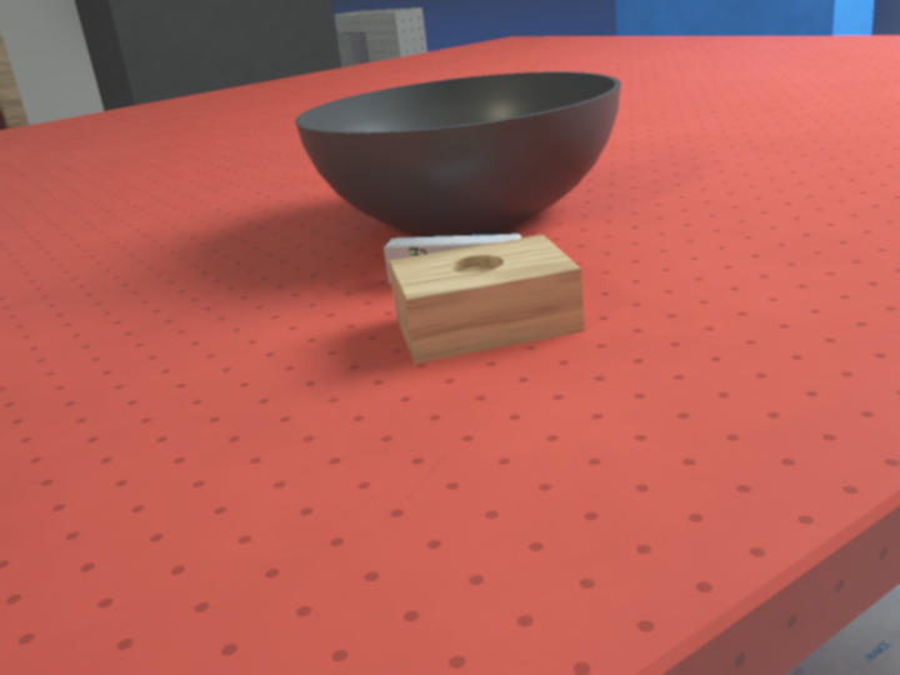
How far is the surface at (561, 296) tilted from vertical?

0°.

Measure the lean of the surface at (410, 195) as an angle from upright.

31°.

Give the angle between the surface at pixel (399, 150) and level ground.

82°.

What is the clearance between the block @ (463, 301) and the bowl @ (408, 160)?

55 millimetres.

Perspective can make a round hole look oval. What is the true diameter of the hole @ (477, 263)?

20 millimetres.

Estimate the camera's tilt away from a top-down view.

67°.

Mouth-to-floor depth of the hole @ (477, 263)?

5 millimetres.

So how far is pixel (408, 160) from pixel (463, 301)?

109 millimetres.

